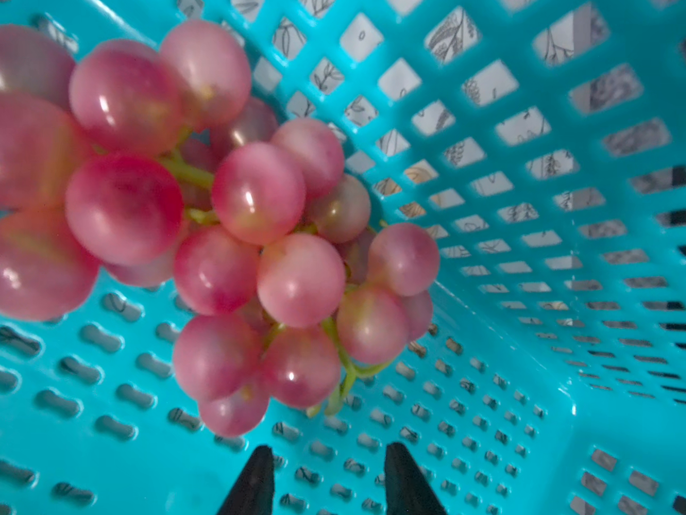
Determine how far the end effector tips are from the teal basket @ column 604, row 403. Answer in a sentence.
Answer: The distance separating the teal basket from the fingertips is 13.8 centimetres.
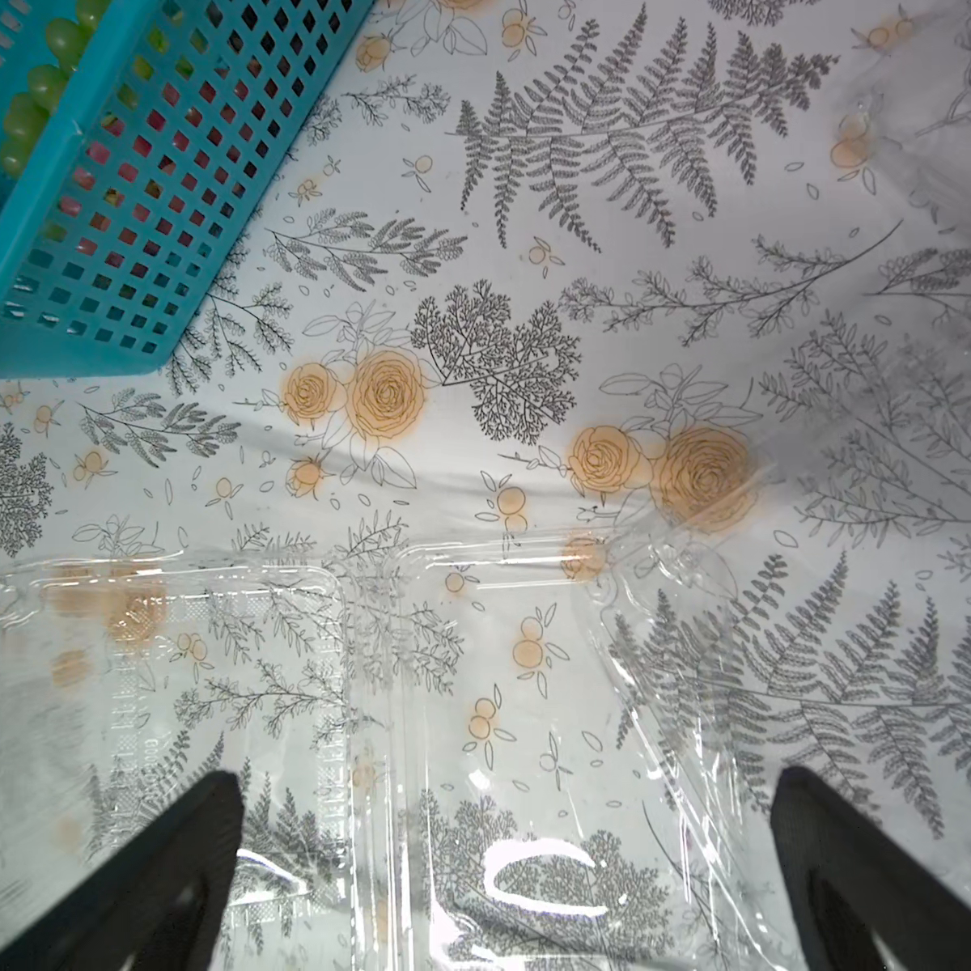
Determine how far the end effector tips are from the lid @ column 155, row 672. Answer in a sentence.
Answer: The distance separating the lid @ column 155, row 672 from the fingertips is 26.2 centimetres.
